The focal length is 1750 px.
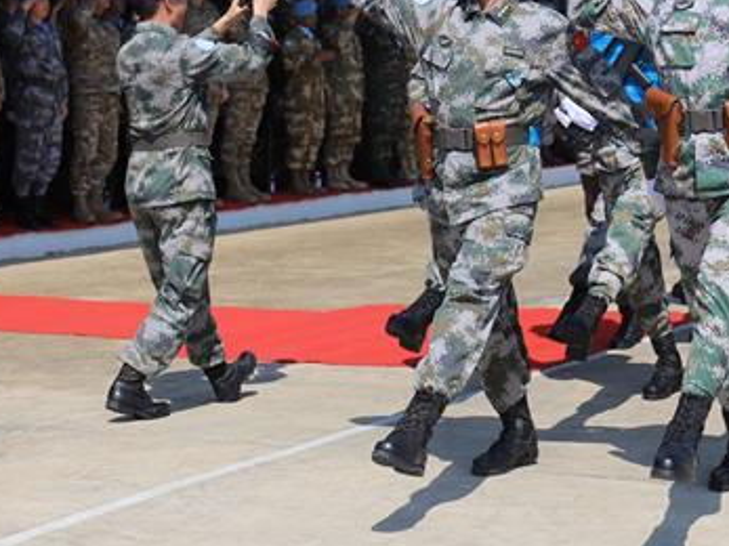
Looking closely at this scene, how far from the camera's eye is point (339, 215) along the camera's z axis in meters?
16.5

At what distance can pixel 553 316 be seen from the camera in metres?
9.56

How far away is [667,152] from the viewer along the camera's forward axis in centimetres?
550

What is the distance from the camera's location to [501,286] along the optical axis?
555 centimetres

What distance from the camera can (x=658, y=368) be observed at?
745 cm

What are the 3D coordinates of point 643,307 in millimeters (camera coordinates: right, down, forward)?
(1218, 153, 7593)

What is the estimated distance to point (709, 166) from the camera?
5.44 m

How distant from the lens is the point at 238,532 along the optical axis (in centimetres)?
526

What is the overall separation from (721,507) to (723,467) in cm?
23

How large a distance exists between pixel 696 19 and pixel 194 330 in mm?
2596

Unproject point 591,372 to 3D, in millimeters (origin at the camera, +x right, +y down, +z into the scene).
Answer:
(1040, 459, 8015)

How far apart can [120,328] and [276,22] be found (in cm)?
737

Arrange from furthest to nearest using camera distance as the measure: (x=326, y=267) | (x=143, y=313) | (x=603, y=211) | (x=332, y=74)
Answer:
(x=332, y=74) > (x=326, y=267) > (x=143, y=313) > (x=603, y=211)

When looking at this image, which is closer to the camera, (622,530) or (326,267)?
(622,530)

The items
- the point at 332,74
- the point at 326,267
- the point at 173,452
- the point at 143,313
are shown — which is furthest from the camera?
the point at 332,74

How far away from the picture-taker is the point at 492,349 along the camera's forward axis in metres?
5.65

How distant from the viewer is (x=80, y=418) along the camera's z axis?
23.3 ft

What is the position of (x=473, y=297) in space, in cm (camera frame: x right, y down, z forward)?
(34, 8, 548)

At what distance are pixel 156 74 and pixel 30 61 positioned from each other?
6401 mm

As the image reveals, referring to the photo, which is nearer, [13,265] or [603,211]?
[603,211]

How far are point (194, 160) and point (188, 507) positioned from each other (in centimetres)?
200

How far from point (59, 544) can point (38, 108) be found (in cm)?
855

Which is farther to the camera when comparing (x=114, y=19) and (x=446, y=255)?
(x=114, y=19)
